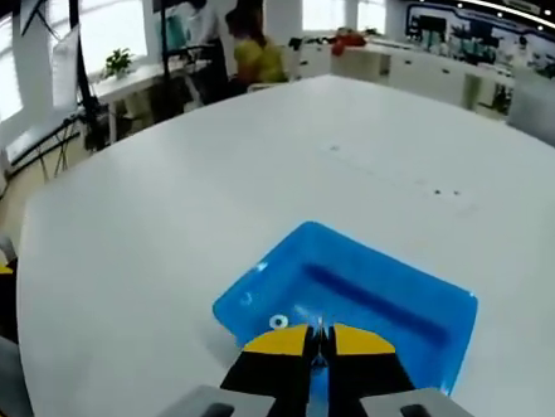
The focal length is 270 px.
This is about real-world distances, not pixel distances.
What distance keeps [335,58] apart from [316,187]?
2.81 meters

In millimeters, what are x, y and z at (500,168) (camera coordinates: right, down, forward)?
(436, -76, 386)

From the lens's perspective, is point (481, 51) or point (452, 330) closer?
point (452, 330)

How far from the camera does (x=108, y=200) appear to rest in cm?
39.3

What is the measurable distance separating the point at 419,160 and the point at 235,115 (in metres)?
0.46

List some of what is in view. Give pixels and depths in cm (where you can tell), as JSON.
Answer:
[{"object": "container", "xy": [378, 296], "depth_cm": 21.8}, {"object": "tweezers", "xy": [317, 359]}]

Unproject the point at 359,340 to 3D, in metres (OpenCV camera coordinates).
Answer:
(0.028, 0.048, 0.084)

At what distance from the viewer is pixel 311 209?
1.106 ft

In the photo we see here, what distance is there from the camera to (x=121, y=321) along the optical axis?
0.22 metres

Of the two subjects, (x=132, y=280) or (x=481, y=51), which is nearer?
(x=132, y=280)

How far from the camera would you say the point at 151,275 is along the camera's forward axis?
0.27 metres

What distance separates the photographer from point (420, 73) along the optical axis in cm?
198.0

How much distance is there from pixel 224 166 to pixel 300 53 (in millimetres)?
3196

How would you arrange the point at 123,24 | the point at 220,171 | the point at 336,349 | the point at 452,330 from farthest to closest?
the point at 123,24
the point at 220,171
the point at 452,330
the point at 336,349

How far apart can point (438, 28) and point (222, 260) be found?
18.201 feet

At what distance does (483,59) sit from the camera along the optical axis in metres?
3.07

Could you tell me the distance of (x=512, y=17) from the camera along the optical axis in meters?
2.56

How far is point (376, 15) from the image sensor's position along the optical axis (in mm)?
4787
